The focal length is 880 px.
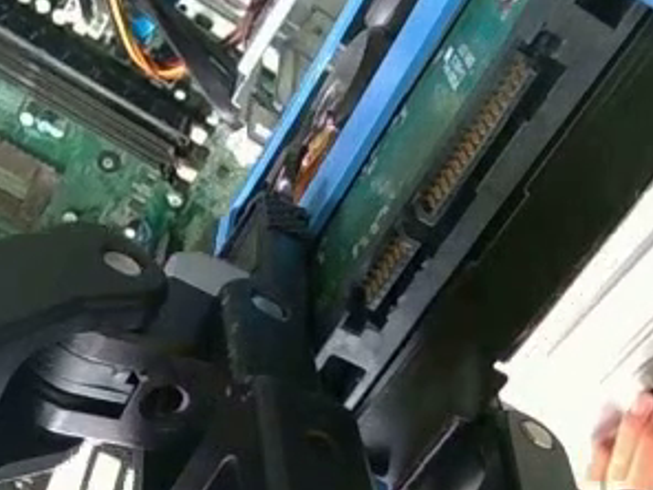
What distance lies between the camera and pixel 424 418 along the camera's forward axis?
0.130m

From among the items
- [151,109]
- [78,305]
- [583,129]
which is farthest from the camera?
[151,109]

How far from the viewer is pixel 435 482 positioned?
0.124m

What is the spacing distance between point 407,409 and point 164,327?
0.041 metres

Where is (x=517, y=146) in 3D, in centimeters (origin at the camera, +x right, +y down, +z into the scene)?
(2.5, -1.3, 11.9)

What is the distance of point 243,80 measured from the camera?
30.7 cm

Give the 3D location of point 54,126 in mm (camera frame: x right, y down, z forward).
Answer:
(-137, -59, 442)

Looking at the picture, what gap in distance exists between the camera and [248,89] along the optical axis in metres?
0.323

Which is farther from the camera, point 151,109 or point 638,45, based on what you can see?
point 151,109

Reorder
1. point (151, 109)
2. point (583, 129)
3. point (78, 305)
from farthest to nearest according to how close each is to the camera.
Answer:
1. point (151, 109)
2. point (583, 129)
3. point (78, 305)

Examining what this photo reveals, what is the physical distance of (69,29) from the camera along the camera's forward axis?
1.342 feet

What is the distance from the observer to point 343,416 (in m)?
0.095

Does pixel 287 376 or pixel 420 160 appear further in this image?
pixel 420 160

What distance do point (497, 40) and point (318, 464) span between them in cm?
6.5

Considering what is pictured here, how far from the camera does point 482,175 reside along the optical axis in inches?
4.78

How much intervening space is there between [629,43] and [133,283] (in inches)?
2.69

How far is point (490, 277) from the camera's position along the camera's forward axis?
0.410ft

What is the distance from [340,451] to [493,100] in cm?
5.5

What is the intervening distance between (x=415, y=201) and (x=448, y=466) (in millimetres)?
38

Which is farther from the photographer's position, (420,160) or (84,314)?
(420,160)

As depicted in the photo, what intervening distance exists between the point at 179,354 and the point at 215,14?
288mm

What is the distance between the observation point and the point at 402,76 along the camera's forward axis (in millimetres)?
145

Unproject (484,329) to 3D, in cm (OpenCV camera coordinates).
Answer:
(2.3, 1.2, 12.7)
